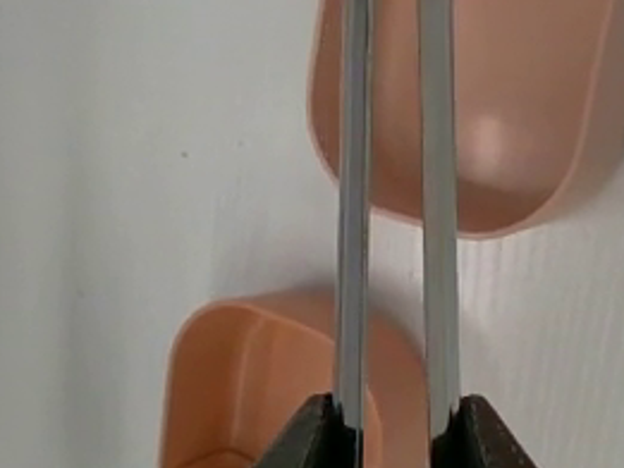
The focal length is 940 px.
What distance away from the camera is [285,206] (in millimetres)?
385

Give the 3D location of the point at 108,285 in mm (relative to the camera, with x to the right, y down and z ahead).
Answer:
(-95, 25, 455)

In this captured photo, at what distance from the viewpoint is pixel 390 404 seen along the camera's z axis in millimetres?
327

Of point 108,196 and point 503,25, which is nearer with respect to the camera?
point 503,25

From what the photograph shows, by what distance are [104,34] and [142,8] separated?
2.7 centimetres

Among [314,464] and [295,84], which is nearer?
[314,464]

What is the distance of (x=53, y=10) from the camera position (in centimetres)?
45.8

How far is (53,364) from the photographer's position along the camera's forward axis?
1.599 ft

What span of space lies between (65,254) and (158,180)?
0.076 metres

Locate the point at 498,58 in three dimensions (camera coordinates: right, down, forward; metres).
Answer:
(0.064, -0.060, 0.317)

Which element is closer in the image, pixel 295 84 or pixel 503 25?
pixel 503 25

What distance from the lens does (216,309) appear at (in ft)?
1.173

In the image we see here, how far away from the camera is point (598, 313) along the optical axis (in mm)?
307

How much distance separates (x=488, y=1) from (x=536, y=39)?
2.2 cm

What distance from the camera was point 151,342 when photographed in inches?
17.38

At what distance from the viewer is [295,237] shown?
0.384 meters

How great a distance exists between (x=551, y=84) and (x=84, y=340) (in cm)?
26.9

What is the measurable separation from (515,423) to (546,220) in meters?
0.085

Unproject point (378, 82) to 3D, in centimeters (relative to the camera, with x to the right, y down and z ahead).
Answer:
(2.5, -5.5, 34.4)

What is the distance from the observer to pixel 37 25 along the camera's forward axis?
466 mm

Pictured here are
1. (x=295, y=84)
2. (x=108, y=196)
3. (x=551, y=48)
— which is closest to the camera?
(x=551, y=48)

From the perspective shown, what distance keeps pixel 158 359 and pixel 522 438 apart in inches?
7.21

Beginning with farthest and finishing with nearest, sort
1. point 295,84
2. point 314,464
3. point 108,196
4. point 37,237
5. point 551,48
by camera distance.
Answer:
point 37,237 → point 108,196 → point 295,84 → point 551,48 → point 314,464
